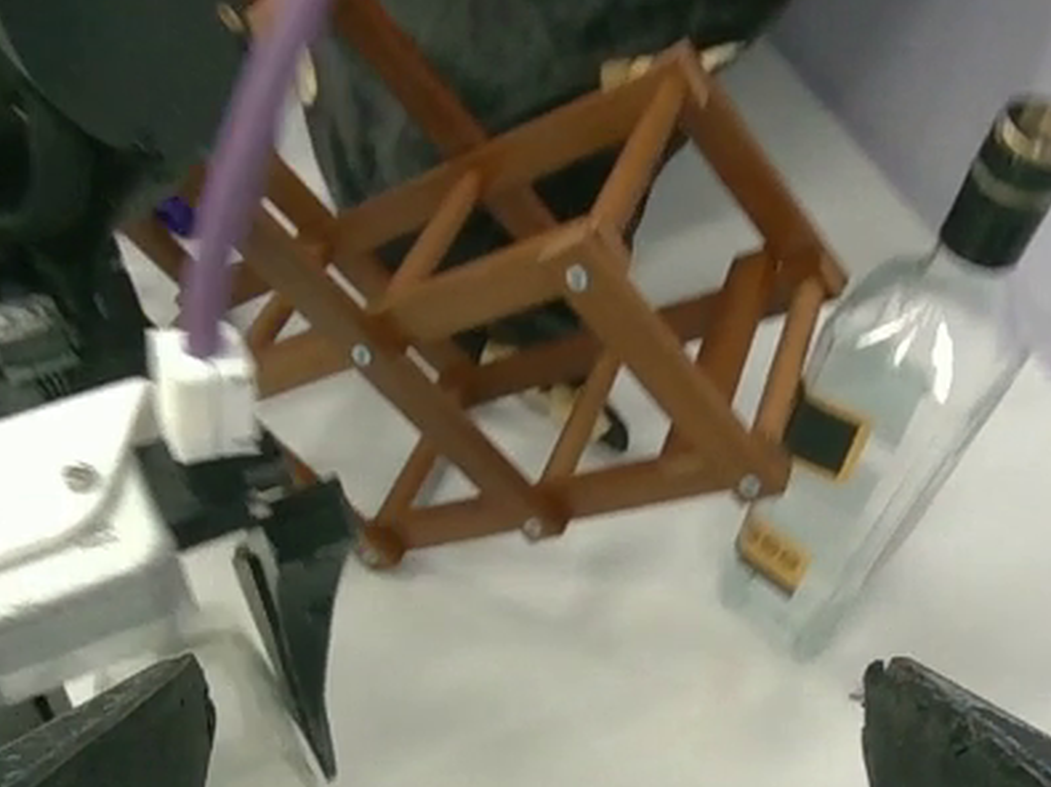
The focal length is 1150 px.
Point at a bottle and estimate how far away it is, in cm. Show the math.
Pixel: (913, 360)
Endpoints: (832, 314), (985, 419)
Apparent size = √((985 - 832)² + (419 - 314)²) = 186 px
True size ≈ 6.8 cm
Depth = focal length · true size / apparent size = 1150 · 6.8 / 186 = 42.0 cm
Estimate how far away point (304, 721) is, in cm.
33.0
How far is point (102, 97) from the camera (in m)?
0.221
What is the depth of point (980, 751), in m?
0.110
